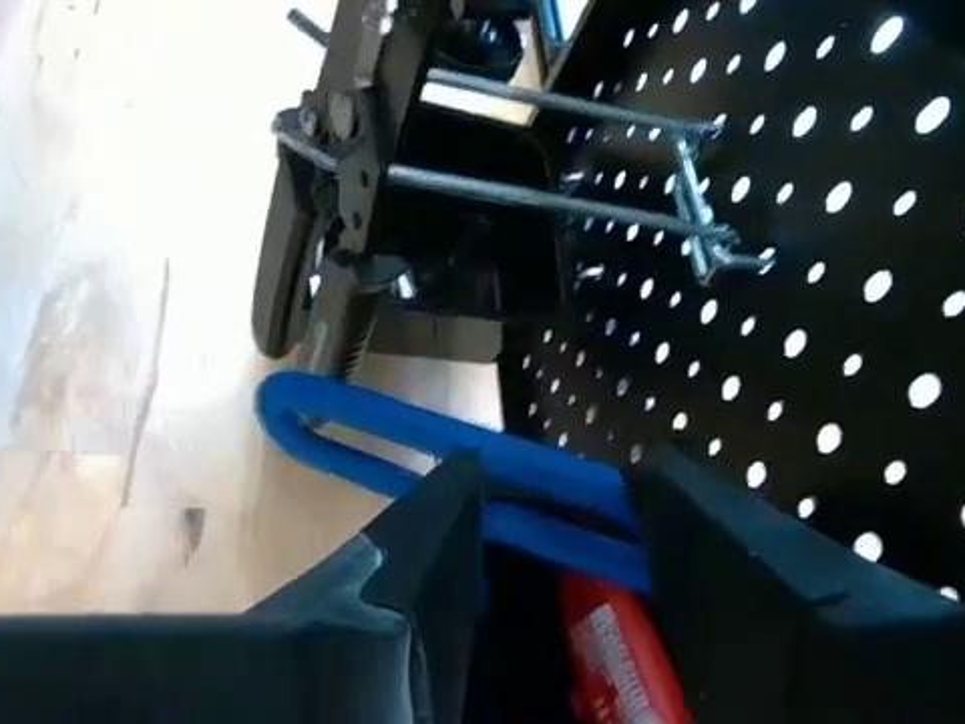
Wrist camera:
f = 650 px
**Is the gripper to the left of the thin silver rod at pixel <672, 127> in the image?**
Yes.

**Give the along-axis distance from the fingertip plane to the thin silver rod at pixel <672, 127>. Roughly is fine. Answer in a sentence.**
Measured along the approach axis, the fingertips are short of the thin silver rod at pixel <672, 127> by 0.12 m.

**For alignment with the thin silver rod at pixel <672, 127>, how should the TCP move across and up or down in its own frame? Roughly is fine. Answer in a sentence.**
Aligning the claw with the thin silver rod at pixel <672, 127> in the tool frame takes 0.04 m to the right and 0.05 m up.

